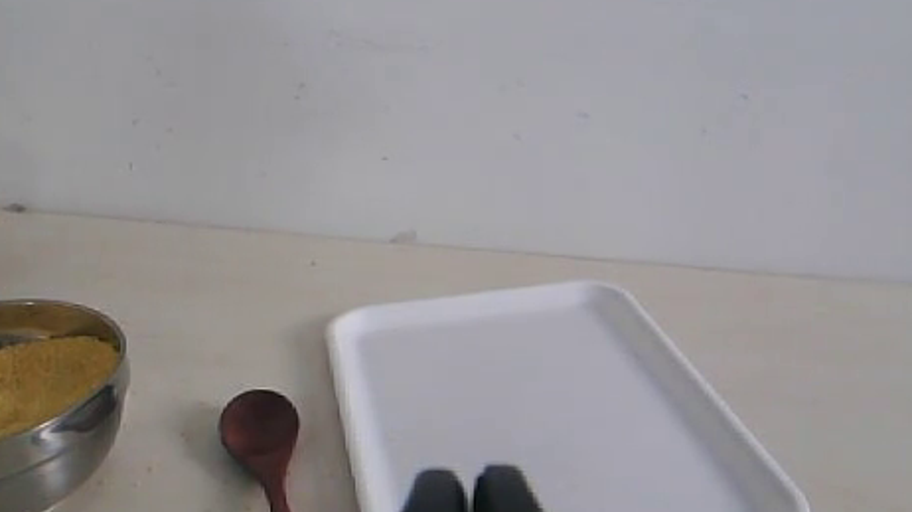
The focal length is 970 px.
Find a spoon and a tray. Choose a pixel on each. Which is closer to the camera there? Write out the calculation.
Spoon: at (257, 422), depth ≈ 50.4 cm
Tray: at (555, 378), depth ≈ 56.4 cm
Compare the depths: 50.4 < 56.4
Closer to the camera: spoon
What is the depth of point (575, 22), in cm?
63.5
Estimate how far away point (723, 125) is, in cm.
64.6
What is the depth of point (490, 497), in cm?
10.6
